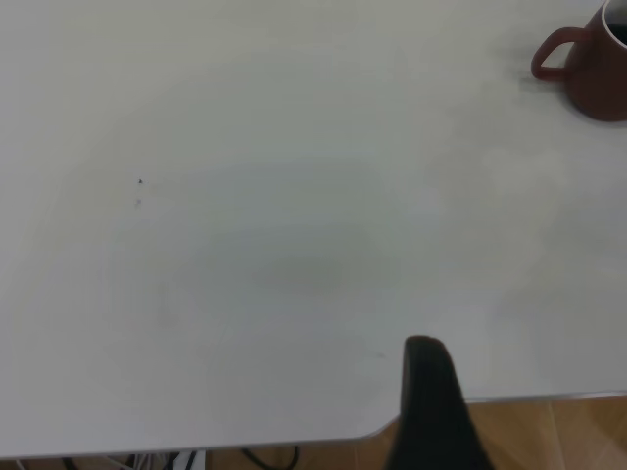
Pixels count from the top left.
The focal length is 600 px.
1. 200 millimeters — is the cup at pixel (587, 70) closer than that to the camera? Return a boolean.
false
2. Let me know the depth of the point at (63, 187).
540 millimeters
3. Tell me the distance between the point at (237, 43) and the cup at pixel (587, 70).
331 millimeters
